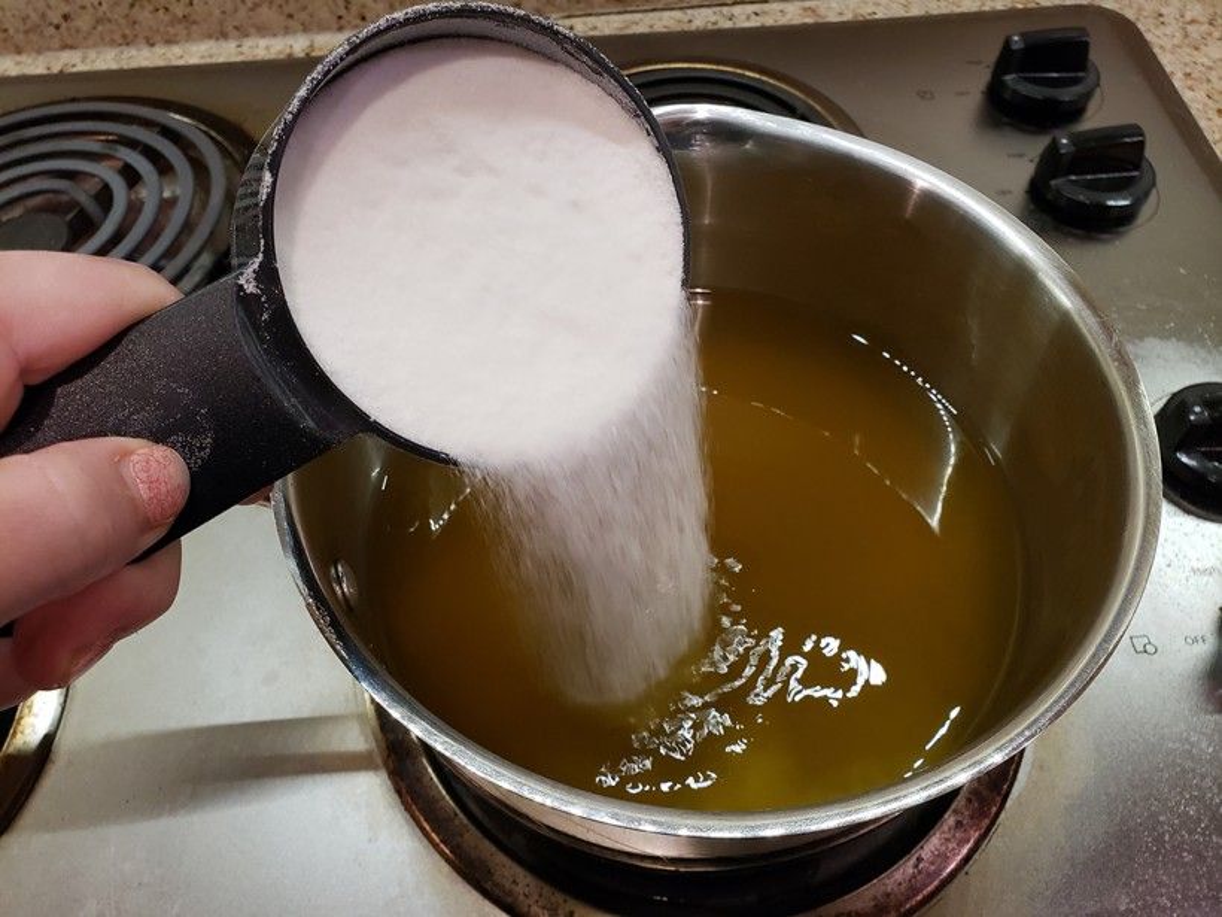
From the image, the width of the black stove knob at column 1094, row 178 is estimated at 3.4 cm.
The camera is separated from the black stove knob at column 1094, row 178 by 42.9 cm.
